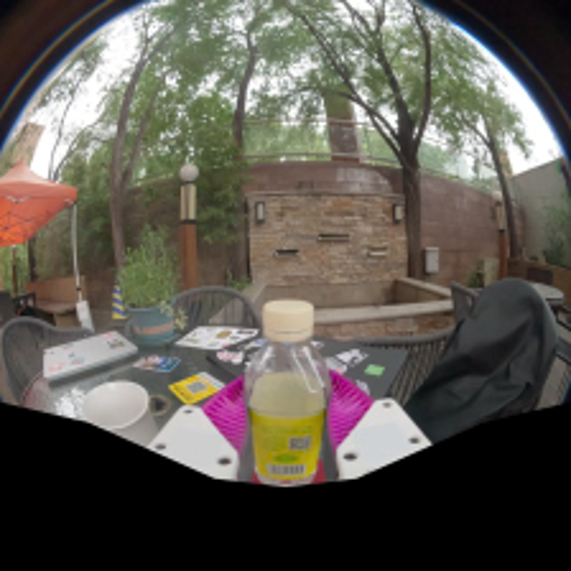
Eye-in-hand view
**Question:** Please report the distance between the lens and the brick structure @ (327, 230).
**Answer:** roughly 323 cm

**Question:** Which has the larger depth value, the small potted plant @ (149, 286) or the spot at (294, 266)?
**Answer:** the spot at (294, 266)

